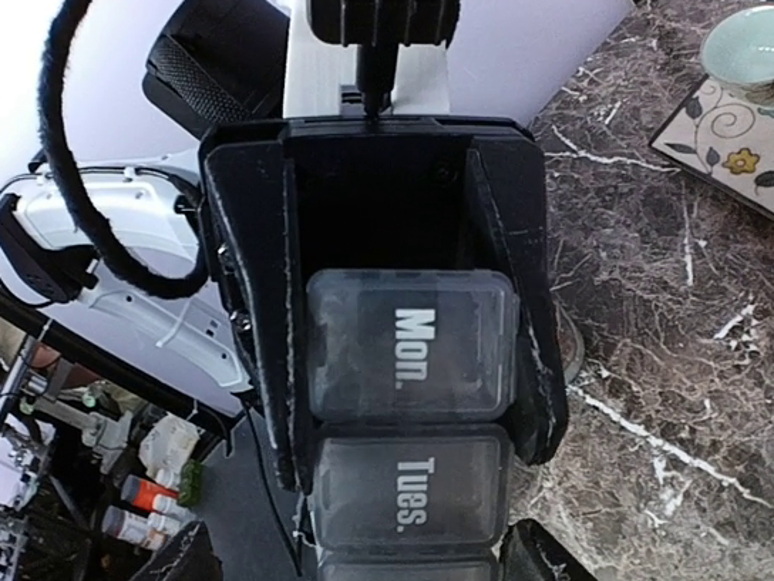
Question: Compute the displacement from the fingertips to the floral square plate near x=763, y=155 in the end-effector frame.
(1) left: 344 mm, down: 67 mm and forward: 267 mm
(2) right: 344 mm, up: 67 mm and forward: 267 mm
(3) right: 344 mm, down: 67 mm and forward: 267 mm
(4) left: 344 mm, up: 67 mm and forward: 267 mm
Answer: (2)

